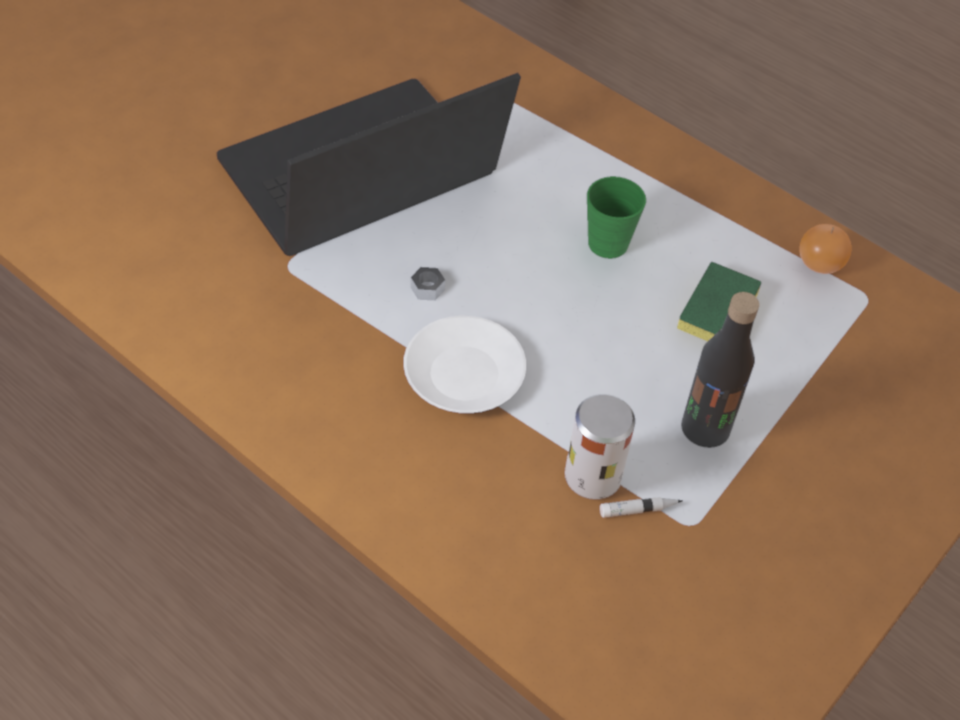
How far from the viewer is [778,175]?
10.383 ft

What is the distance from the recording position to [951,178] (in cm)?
318.6

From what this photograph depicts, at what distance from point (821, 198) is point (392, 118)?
1.563 meters

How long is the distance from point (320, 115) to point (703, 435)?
0.729m

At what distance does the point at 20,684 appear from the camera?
7.534 ft

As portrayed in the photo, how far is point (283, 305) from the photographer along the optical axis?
1.667 m

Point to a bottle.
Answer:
(722, 376)

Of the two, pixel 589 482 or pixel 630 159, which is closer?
pixel 589 482

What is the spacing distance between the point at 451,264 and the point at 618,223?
0.224 m

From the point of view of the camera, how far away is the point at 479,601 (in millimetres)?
1426

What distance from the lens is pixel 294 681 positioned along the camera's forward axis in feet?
7.622

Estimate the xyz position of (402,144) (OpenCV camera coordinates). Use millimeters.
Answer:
(-96, -267, 1632)

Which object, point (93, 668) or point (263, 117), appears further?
point (93, 668)

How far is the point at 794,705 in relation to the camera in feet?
4.494

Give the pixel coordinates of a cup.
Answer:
[616,204]

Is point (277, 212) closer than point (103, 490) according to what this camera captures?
Yes

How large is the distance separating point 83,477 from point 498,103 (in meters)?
1.311

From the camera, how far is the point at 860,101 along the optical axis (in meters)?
3.344

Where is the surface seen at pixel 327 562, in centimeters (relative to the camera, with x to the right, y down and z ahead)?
(-28.6, 38.0, 247.0)
